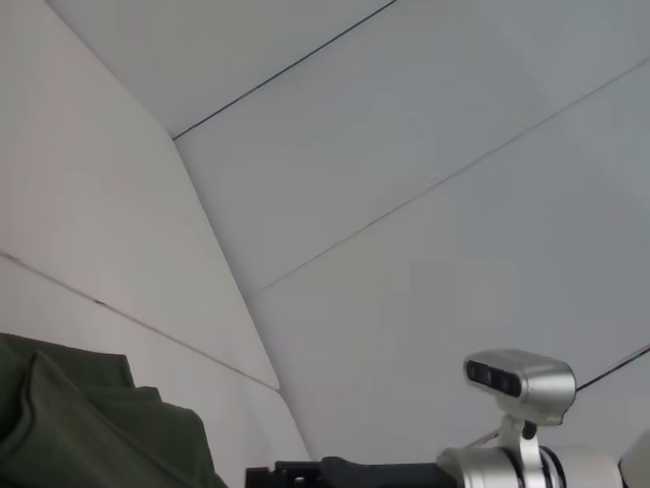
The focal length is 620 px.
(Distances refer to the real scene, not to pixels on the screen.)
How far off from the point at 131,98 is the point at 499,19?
66.7 cm

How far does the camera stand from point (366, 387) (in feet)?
3.091

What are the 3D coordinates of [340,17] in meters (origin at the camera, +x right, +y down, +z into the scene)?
(0.043, -0.434, 1.173)

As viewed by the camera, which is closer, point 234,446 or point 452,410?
point 234,446

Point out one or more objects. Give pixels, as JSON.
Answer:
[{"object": "shirt", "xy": [91, 426]}]

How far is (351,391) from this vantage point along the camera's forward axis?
946 millimetres

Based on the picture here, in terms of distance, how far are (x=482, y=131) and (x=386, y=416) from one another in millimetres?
499

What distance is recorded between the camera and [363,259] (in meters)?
1.026

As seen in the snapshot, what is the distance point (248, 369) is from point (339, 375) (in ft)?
0.557

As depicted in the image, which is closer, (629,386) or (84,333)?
(84,333)

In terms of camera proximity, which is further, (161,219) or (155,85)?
(155,85)

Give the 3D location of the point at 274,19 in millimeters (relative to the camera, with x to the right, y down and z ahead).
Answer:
(-77, -408, 1114)

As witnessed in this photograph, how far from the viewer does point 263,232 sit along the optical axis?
1.102 m

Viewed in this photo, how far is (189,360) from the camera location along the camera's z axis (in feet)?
2.221

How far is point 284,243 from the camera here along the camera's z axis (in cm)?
108.1

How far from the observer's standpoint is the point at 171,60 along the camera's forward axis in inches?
42.63

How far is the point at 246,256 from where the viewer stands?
109.4 centimetres

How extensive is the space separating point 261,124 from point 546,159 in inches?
20.45
